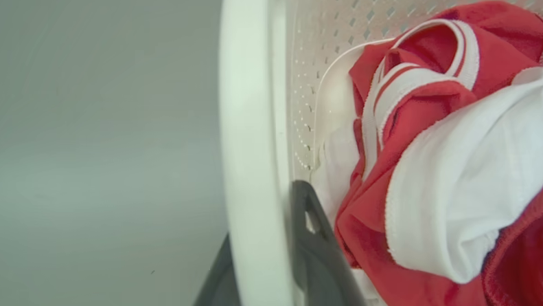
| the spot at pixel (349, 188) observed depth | 6.7 in |
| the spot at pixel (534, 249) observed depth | 5.4 in |
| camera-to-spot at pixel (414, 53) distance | 6.7 in |
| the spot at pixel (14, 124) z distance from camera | 12.6 in |
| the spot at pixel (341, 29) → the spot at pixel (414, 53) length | 1.6 in |
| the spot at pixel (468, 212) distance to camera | 4.9 in |
